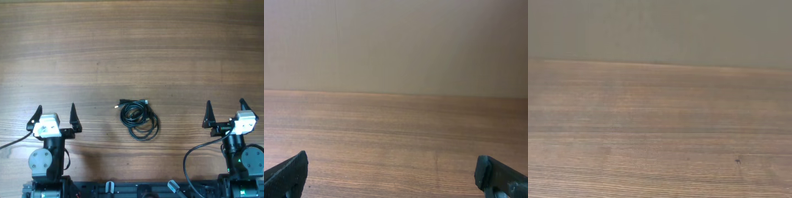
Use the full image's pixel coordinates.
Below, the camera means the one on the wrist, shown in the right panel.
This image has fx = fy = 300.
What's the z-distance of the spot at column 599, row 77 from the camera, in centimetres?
56.0 cm.
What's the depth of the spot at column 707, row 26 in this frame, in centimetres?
58.3 cm.
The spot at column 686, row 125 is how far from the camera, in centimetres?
43.1 cm.
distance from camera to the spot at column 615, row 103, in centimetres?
48.1 cm.
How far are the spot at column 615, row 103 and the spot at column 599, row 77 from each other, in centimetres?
10.0 cm.
